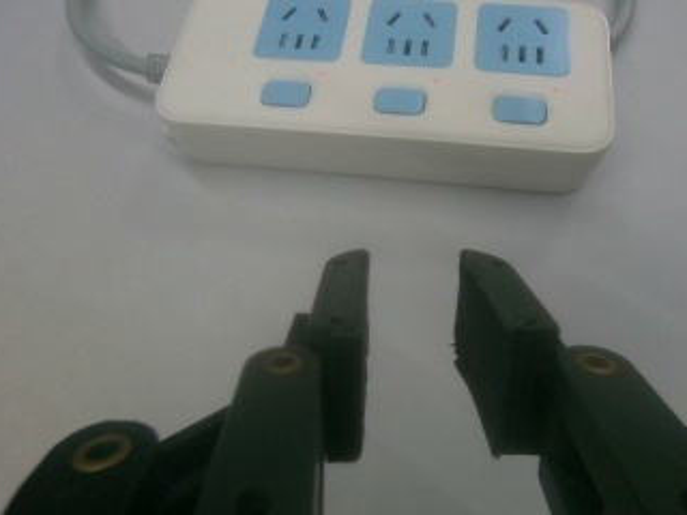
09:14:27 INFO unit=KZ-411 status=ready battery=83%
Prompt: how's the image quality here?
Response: it's a bit soft and grainy, with dull, muted lighting.

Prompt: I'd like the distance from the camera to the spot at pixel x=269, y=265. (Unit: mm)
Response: 183

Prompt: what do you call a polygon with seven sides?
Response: a heptagon

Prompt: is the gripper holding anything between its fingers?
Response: no, there's nothing between the fingers.

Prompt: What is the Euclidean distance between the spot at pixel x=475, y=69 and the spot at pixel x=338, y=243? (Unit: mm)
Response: 82

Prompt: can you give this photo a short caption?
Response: open gripper reaching toward a power strip

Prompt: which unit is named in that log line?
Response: the unit in the log line is KZ-411.

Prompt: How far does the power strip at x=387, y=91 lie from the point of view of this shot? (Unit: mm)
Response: 169

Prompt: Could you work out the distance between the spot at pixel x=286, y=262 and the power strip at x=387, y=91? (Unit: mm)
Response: 74

